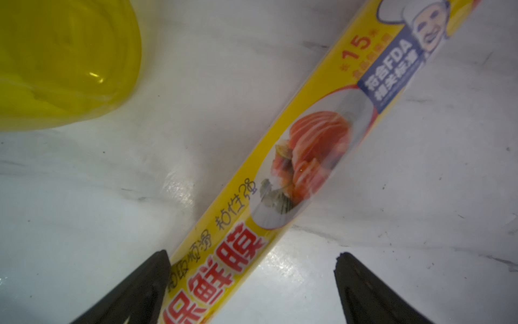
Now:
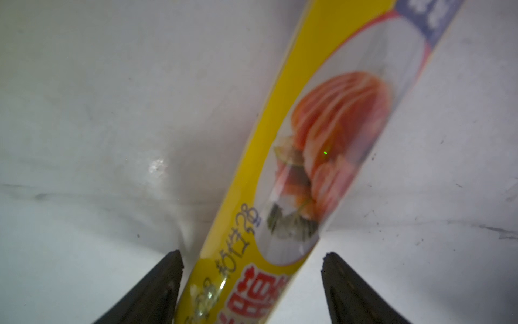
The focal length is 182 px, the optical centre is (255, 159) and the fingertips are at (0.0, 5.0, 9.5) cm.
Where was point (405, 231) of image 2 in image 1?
[416, 254]
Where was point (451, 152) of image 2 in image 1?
[448, 187]
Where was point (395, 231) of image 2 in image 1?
[406, 253]
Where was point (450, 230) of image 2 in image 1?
[458, 257]
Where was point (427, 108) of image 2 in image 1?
[423, 152]
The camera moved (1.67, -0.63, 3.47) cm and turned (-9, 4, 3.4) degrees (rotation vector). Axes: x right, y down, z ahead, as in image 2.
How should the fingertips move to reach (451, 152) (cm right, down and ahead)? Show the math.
Same point in image 1: (448, 187)
Lens distortion: small
Corrected for the turn = (448, 187) rotated by (9, -4, -3.4) degrees = (422, 147)
Shift in x = 422 - 451 = -29 px
Pixels from centre = 422 - 255 = 167 px
Depth = (focal length · move right - pixels from centre · move ahead) / shift = (182 · 1.67 - 167 · 3.47) / (-29) = (303.94 - 579.49) / (-29) = -275.55 / (-29) = 9.5 cm
Right of the camera = (x - centre x) · depth / focal length = (451 - 255) · 9.5 / 182 = 10.2 cm
Down from the camera = (y - centre y) · depth / focal length = (152 - 159) · 9.5 / 182 = -0.4 cm
From the fingertips = (right, down, depth) - fingertips = (10.2, -0.4, 9.5) - (0.0, 5.0, 9.5) = (10.2, -5.4, 0.0) cm
Would closing now pinch that exact spot? no
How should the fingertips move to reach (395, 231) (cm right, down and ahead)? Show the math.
Same point in image 1: (406, 253)
Lens distortion: small, but non-square pixels can throw off triangulation
Depth ≈ 11.1 cm
Right of the camera ≈ 8.6 cm
Down from the camera ≈ 4.1 cm
From the fingertips = (right, down, depth) - fingertips = (8.6, 4.1, 11.1) - (0.0, 5.0, 9.5) = (8.6, -0.9, 1.6) cm
Would closing now pinch that exact spot? no
